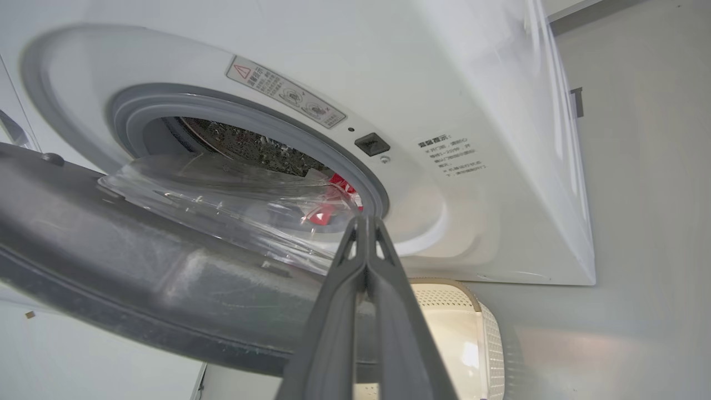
Operator: For this image, determine the depth of the point at (x=469, y=299). I need it in centimetres.
Robot: 40.6 cm
Operator: Please determine how far apart the point at (x=469, y=299) and the point at (x=578, y=376) are. I need it in centimetres.
Robot: 19.4 cm
Operator: please estimate depth for the point at (x=645, y=102)
I need it in centimetres.
Robot: 48.3 cm
